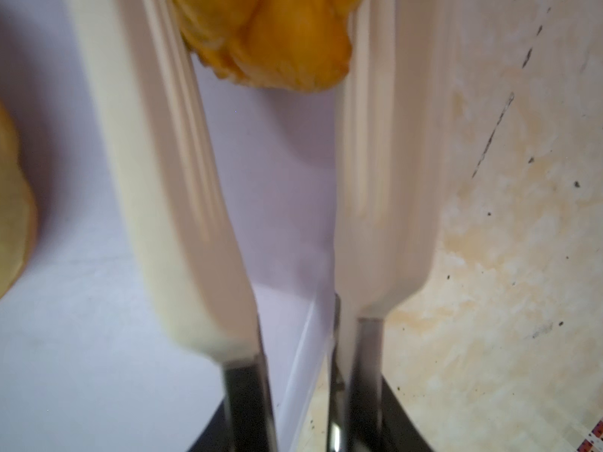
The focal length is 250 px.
Checking: how far is the spot at (144, 393) from my camera right now?
=> 117 mm
is the spot at (283, 242) closer than 50 mm to the camera
=> no
Nearer to camera: the spot at (105, 284), or the spot at (412, 332)?
=> the spot at (105, 284)
For this image, determine the depth of the spot at (76, 184).
=> 83 mm
Estimate the extra distance from the camera to the spot at (598, 90) compared with the spot at (38, 125).
=> 63 mm
Report the point-to-point distance between the spot at (38, 125) and the spot at (598, 90).
=> 258 mm
Distance of the spot at (76, 184) relative to the spot at (412, 332)?
=> 178 mm
